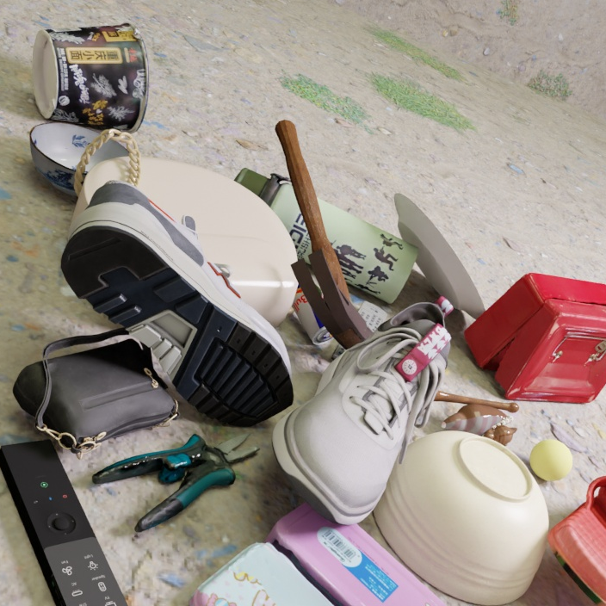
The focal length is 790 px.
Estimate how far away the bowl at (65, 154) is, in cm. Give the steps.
Opposite edges: (30, 154), (128, 154)
Physical size across the view ≈ 10.5 cm
Size in the image = 128 − 30 = 98 px
Depth = focal length × physical size / size in the image = 790 × 10.5 / 98 = 84.6 cm
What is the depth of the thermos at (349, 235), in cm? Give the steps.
Opposite edges: (234, 178), (411, 271)
Physical size across the view ≈ 23.6 cm
Size in the image = √((411 − 234)² + (271 − 178)²) = 200 px
Depth = focal length × physical size / size in the image = 790 × 23.6 / 200 = 93.2 cm
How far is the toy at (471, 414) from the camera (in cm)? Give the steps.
Opposite edges: (435, 397), (518, 410)
Physical size across the view ≈ 8.2 cm
Size in the image = √((518 − 435)² + (410 − 397)²) = 84 px
Depth = focal length × physical size / size in the image = 790 × 8.2 / 84 = 77.1 cm
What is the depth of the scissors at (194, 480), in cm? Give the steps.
Opposite edges: (92, 480), (258, 448)
Physical size across the view ≈ 12.2 cm
Size in the image = √((258 − 92)² + (480 − 448)²) = 169 px
Depth = focal length × physical size / size in the image = 790 × 12.2 / 169 = 57.0 cm
